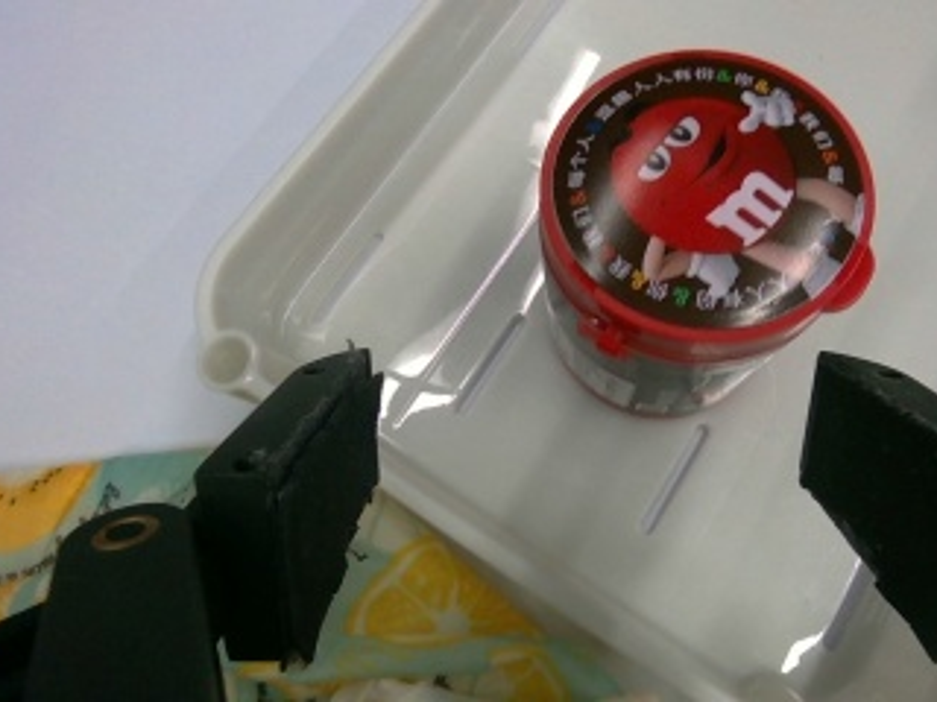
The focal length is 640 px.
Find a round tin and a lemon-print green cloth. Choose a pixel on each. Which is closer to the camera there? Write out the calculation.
Round tin: pixel (707, 176), depth ~ 11.9 cm
Lemon-print green cloth: pixel (426, 633), depth ~ 14.0 cm
Comparison: 11.9 < 14.0
Answer: round tin
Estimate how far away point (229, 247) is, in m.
0.17
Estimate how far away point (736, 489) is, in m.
0.18
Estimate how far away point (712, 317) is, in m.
0.11
